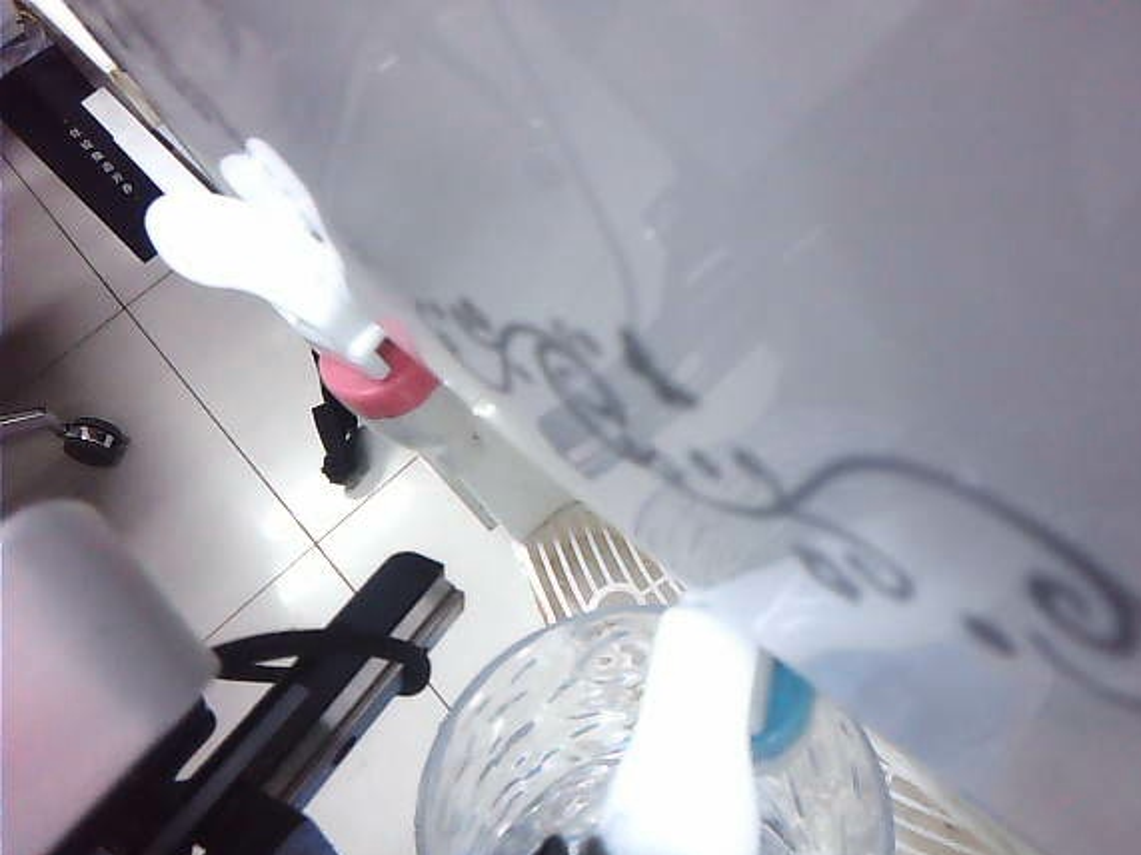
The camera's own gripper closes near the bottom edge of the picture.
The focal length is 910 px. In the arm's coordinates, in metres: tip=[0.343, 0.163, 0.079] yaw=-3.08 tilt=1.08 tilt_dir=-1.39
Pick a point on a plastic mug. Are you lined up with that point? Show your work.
Plastic mug: pixel (524, 770)
Where the gripper would land if it went straight down: (601, 848)
Error right in the image ≈ -0.039 m
Error up in the image ≈ 0.025 m
Image right, in the arm's axes = (cos(yaw), sin(yaw)) = (cos(-3.08), sin(-3.08)) = (-0.998, -0.062)
Image up, in the arm's axes = (-sin(yaw), cos(yaw)) = (0.062, -0.998)
Move = error right × image right + error up × image up = -0.039 × (-0.998, -0.062) + 0.025 × (0.062, -0.998) = (0.040, -0.023) m
New position = tip + move = (0.343, 0.163) + (0.040, -0.023) = (0.383, 0.140) m
Length of the move = √(0.040² + (-0.023)²) = 0.046 m
Lined up (within 0.02 m)? 0.046 ≥ 0.02, so no
